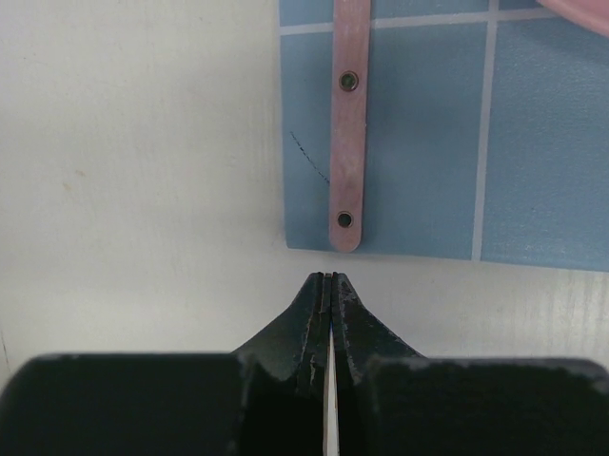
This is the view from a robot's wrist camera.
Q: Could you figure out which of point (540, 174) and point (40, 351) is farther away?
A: point (40, 351)
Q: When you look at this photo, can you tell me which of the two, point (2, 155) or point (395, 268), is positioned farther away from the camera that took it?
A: point (2, 155)
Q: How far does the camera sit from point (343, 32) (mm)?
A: 134 mm
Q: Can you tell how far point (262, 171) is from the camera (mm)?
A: 162 mm
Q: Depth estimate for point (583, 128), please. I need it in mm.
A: 122 mm
